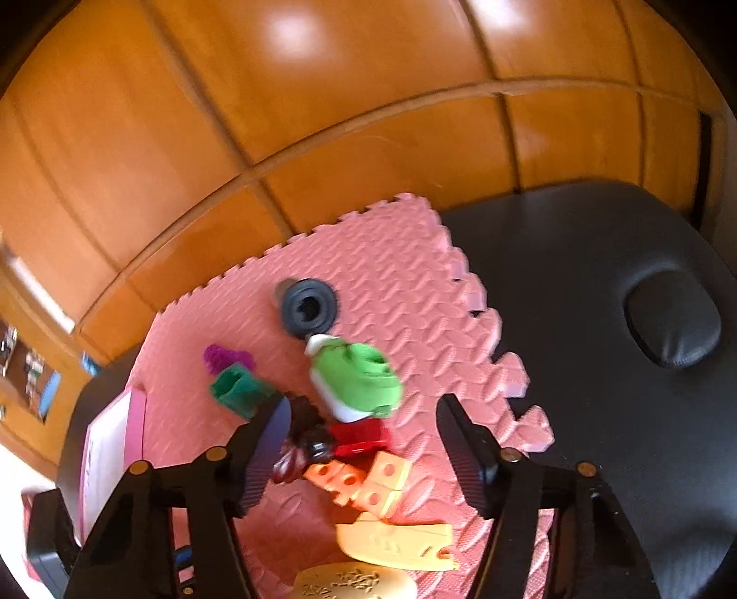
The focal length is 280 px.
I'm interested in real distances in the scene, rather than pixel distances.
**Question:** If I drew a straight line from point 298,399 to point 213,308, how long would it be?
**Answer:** 30.6 centimetres.

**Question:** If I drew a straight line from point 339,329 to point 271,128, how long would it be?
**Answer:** 29.8 centimetres.

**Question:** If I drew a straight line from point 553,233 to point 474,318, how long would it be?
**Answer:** 17.9 centimetres.

